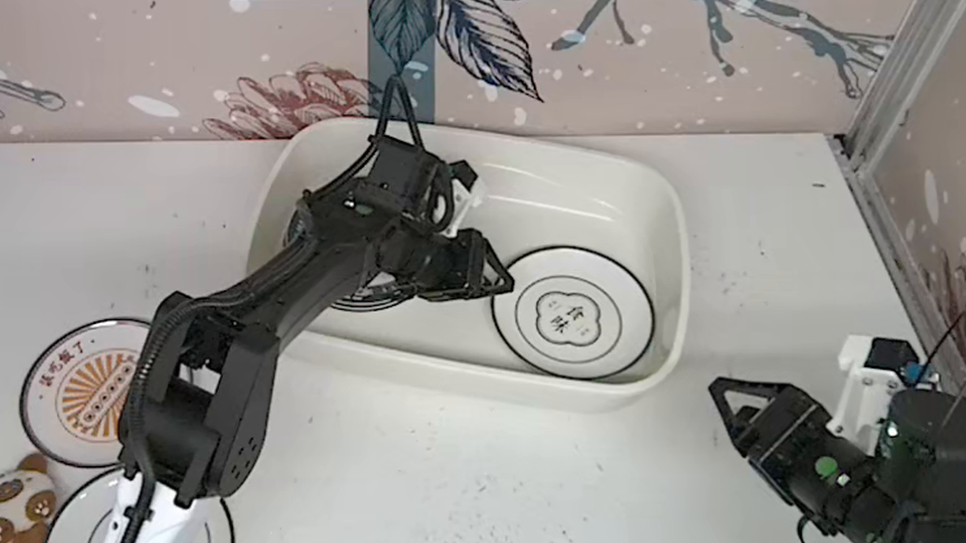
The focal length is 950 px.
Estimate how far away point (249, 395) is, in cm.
65.3
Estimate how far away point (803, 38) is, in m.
1.160
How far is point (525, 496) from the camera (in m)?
0.934
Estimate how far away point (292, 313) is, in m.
0.716
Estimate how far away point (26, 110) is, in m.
1.230
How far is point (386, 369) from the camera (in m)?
0.935
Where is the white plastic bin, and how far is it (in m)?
(527, 182), 1.148 m
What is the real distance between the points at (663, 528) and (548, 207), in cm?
40.5
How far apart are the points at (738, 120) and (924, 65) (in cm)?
21.7
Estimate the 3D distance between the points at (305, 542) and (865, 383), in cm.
50.9
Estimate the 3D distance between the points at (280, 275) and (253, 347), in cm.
9.4
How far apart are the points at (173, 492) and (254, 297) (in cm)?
14.8
